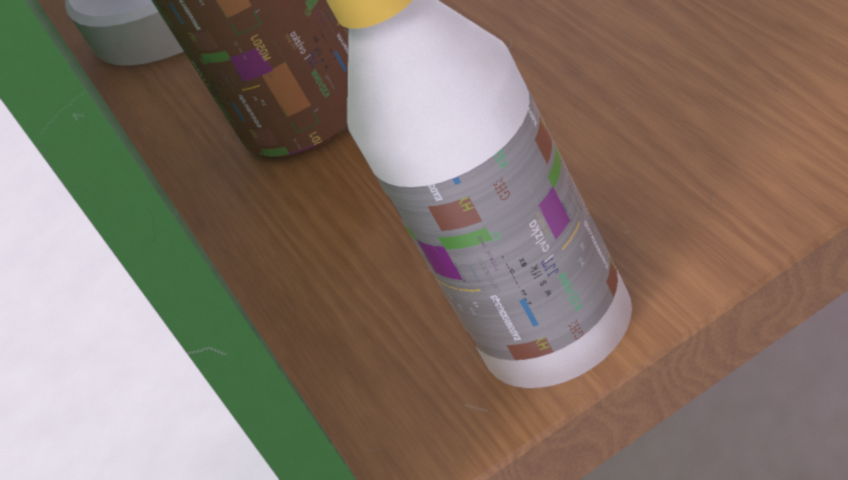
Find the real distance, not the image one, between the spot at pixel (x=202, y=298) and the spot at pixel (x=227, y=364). approximately 2.5 cm
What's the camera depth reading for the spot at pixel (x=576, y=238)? approximately 59.3 cm
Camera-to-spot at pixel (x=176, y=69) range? approximately 91.7 cm
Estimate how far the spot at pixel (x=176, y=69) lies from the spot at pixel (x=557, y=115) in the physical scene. approximately 26.3 cm
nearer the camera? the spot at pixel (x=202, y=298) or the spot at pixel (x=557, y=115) the spot at pixel (x=202, y=298)
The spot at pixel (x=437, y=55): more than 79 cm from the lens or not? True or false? false
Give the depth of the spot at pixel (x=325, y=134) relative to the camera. approximately 79.0 cm
